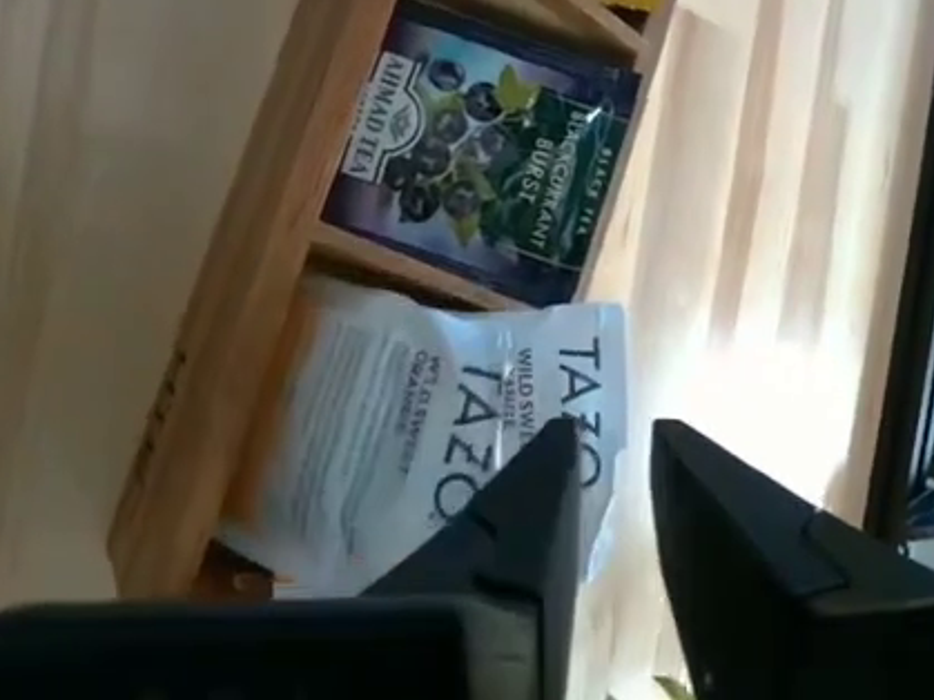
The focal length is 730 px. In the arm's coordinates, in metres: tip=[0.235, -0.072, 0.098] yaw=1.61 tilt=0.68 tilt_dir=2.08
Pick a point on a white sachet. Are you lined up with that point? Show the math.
White sachet: at (411, 411)
Going straight down, the gripper lands at: (463, 395)
Error right in the picture ≈ -0.009 m
Error up in the picture ≈ -0.004 m
Picture right, in the arm's axes = (cos(yaw), sin(yaw)) = (cos(1.61), sin(1.61)) = (-0.039, 0.999)
Picture up, in the arm's axes = (-sin(yaw), cos(yaw)) = (-0.999, -0.039)
Move = error right × picture right + error up × picture up = -0.009 × (-0.039, 0.999) + (-0.004) × (-0.999, -0.039) = (0.004, -0.009) m
Goal = tip + move = (0.235, -0.072) + (0.004, -0.009) = (0.239, -0.081) m
Distance to move = √(0.004² + (-0.009)²) = 0.010 m
Lined up (within 0.02 m)? 0.010 < 0.02, so yes
